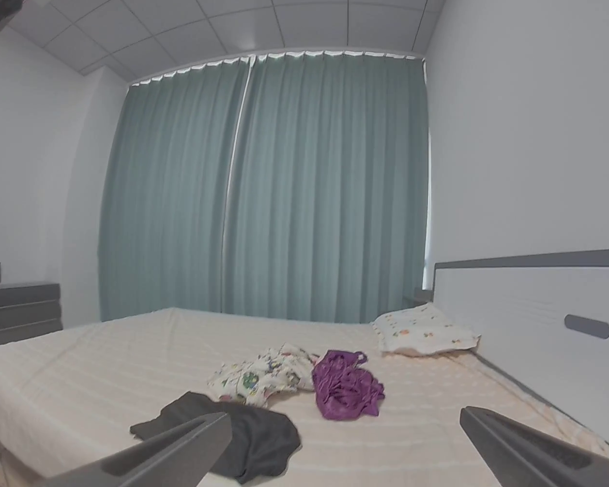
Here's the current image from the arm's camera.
Q: How far back from the lens is the spot at pixel [551, 230]?
A: Approx. 0.551 metres
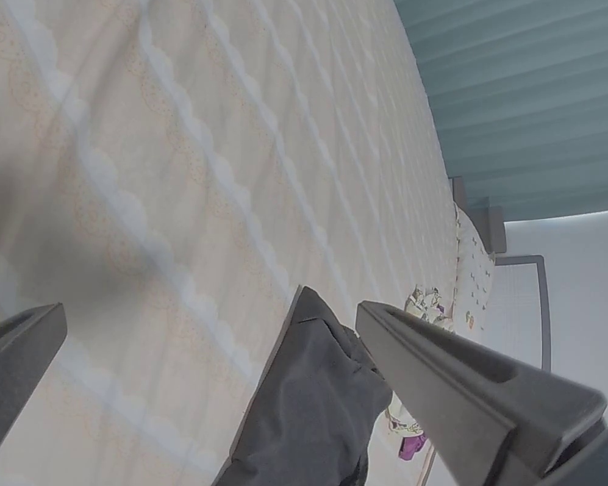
Q: How far back from the lens is the spot at pixel [16, 14]?
A: Approx. 0.079 metres
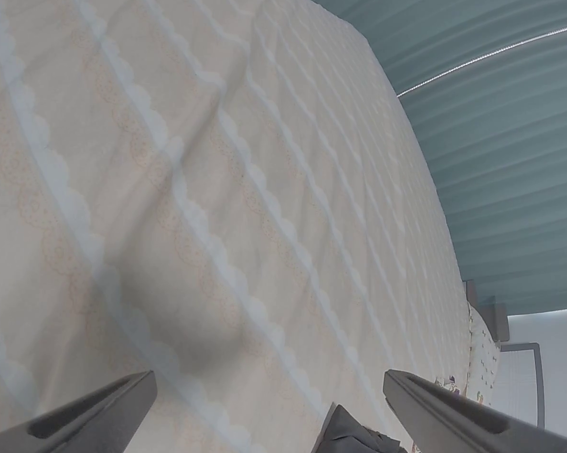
Q: How far back from the lens is the spot at pixel [160, 323]?
A: Approx. 0.129 metres
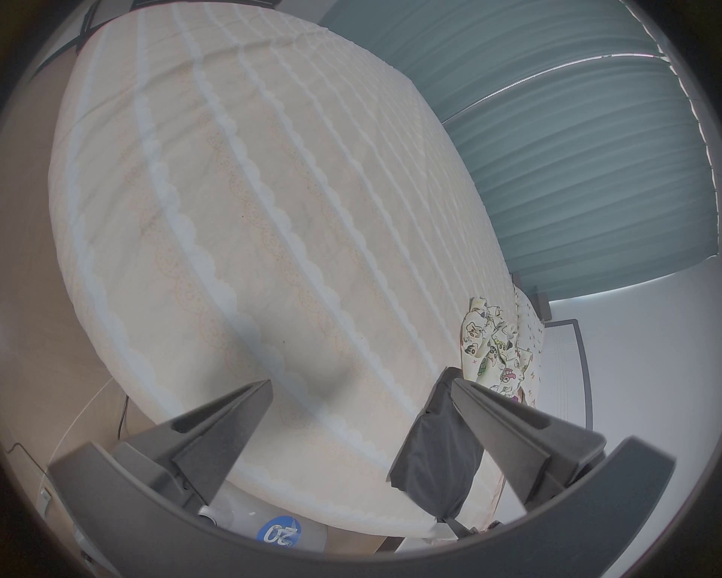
Q: How far back from the lens is the spot at pixel [373, 279]?
A: Approx. 0.225 metres
